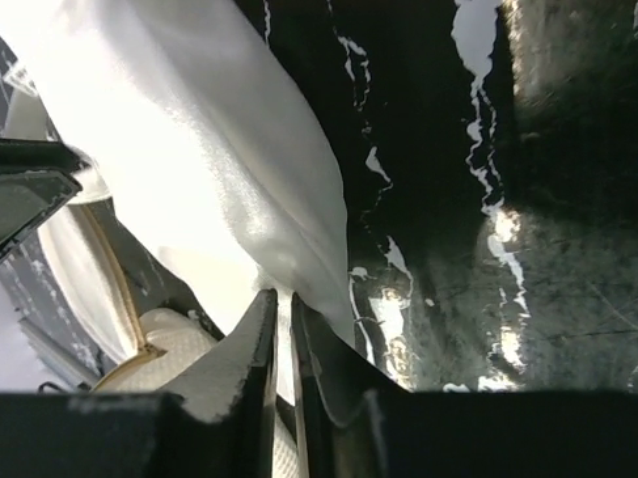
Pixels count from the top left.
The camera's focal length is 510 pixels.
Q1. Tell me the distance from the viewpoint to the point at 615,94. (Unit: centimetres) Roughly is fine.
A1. 11 cm

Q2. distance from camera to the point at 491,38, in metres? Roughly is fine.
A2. 0.12 m

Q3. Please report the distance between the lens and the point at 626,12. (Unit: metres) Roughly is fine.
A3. 0.10 m

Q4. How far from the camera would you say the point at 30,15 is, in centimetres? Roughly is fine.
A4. 13 cm

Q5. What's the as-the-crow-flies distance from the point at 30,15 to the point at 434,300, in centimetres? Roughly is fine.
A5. 15 cm

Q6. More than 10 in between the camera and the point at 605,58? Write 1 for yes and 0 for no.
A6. 0

